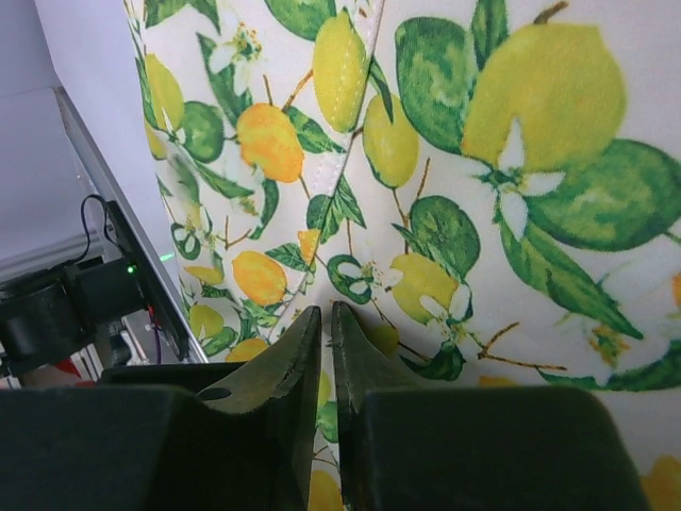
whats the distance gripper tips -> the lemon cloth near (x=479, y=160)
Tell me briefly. Measured at the fingertips, my distance to the lemon cloth near (x=479, y=160) is 0.083 m.
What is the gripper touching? The gripper's jaws appear to be at the fruit-print cloth, though it's hard to tell whether they are gripping it.
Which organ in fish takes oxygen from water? The gills
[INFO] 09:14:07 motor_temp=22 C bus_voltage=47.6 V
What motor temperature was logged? The logged motor temperature was 22 °C.
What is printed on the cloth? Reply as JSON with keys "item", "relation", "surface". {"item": "fruit and leaves", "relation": "printed on", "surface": "white cloth"}
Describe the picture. A close-up from a gripper's camera shows dark jaws in front of a white cloth printed with yellow, orange and green fruit and leaves, with some black equipment in the background at left.
